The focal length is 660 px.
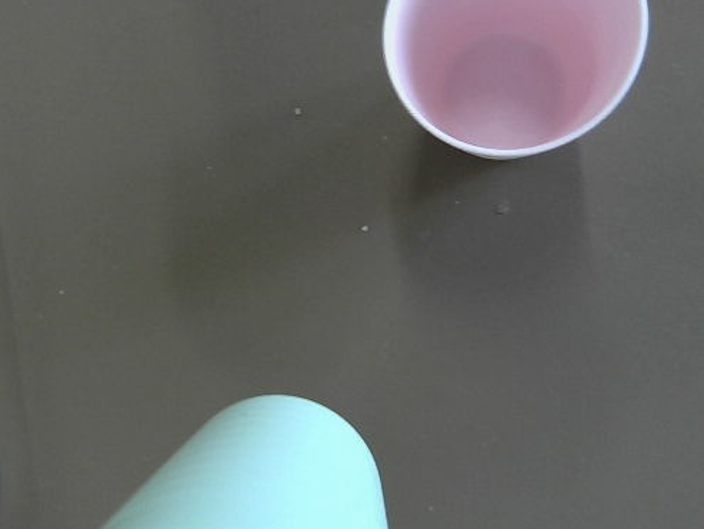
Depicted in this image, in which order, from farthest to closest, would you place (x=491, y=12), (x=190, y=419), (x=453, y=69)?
(x=190, y=419), (x=453, y=69), (x=491, y=12)

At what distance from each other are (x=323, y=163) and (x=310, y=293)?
5.8cm

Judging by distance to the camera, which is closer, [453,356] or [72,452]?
[453,356]

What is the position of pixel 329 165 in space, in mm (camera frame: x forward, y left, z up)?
(293, 10, 44)

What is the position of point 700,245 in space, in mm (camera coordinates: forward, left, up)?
(265, -137, 8)

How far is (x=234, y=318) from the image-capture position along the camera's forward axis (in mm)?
302

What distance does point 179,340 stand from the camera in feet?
1.009

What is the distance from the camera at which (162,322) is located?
30.9 cm

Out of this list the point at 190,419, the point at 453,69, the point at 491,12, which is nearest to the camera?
the point at 491,12

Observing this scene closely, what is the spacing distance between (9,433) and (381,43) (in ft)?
0.853

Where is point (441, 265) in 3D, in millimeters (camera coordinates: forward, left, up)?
(284, -38, 0)

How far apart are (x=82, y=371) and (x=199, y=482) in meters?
0.223

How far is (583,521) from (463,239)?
123 mm

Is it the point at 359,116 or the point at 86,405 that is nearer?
the point at 359,116

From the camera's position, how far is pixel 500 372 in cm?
28.0

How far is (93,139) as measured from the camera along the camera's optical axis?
0.315 metres

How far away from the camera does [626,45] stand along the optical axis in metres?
0.199

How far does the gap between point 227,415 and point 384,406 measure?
0.462ft

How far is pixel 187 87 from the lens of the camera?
30.5 cm

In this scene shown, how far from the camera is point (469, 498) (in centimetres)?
28.3

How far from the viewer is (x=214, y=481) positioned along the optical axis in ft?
0.395

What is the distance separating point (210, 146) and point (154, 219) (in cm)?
4.4

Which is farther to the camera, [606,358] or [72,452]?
[72,452]
